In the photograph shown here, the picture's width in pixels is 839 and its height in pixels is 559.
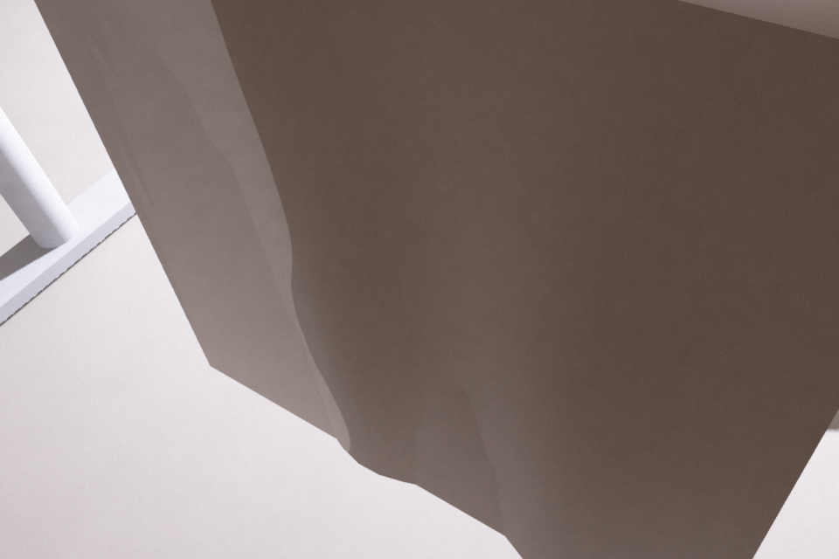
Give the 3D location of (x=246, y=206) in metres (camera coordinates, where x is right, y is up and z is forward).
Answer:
(-0.043, 0.018, 0.193)

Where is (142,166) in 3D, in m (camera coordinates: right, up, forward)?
(-0.076, 0.031, 0.212)

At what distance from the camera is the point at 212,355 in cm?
28.4

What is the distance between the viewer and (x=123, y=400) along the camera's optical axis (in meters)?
0.347

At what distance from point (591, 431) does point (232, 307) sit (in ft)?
0.424

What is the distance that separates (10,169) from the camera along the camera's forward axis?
36.0 cm

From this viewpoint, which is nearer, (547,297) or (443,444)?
(547,297)

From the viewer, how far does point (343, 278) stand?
0.181 metres

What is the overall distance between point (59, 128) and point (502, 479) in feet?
1.313

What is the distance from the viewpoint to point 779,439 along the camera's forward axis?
0.128 m

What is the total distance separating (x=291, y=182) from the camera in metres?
0.166

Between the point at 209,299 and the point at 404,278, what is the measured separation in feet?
0.338

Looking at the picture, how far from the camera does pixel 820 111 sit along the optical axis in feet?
0.278

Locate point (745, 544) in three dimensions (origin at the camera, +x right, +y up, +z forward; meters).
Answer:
(0.067, -0.054, 0.158)

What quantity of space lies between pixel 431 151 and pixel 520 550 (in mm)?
145

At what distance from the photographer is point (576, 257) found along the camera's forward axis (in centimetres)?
12.5

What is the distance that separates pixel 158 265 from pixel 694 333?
0.330 meters

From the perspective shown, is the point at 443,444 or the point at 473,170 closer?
the point at 473,170

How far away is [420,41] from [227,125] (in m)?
0.068

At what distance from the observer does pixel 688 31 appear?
88mm

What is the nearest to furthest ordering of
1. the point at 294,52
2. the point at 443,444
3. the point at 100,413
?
the point at 294,52 → the point at 443,444 → the point at 100,413

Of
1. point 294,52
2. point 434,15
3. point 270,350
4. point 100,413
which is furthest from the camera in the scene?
point 100,413
